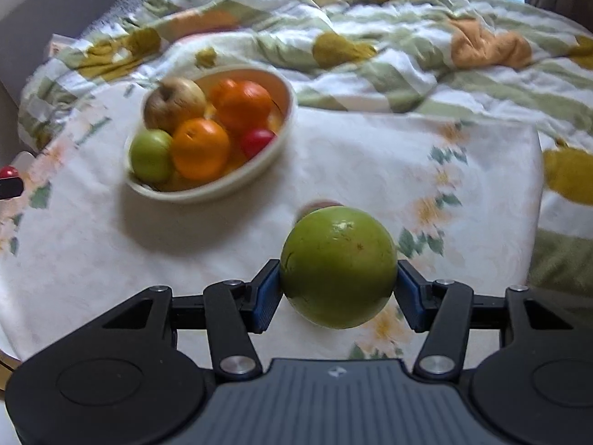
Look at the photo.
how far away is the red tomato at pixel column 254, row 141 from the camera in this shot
29.7 centimetres.
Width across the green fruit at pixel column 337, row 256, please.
4.2 centimetres.
